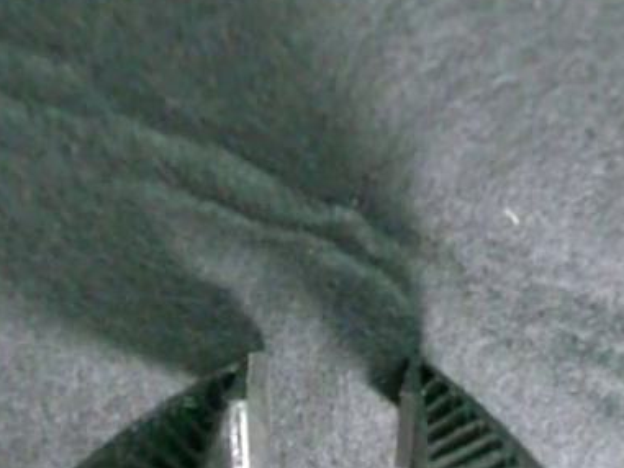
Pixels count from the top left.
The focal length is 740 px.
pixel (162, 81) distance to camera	11.9 cm
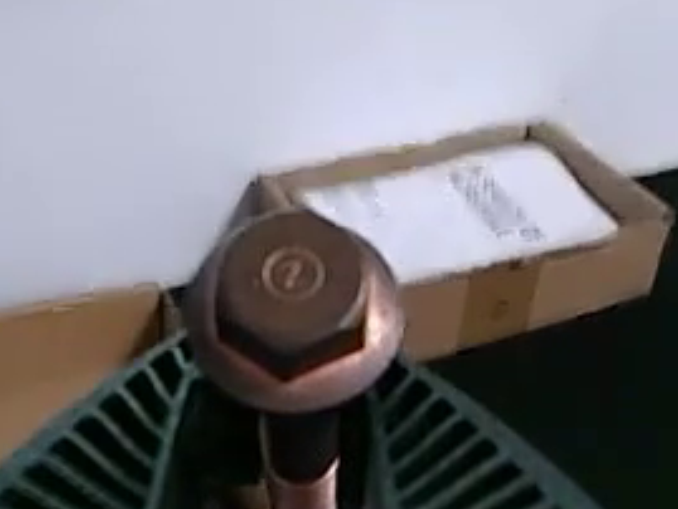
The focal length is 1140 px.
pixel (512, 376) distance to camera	53.9 cm
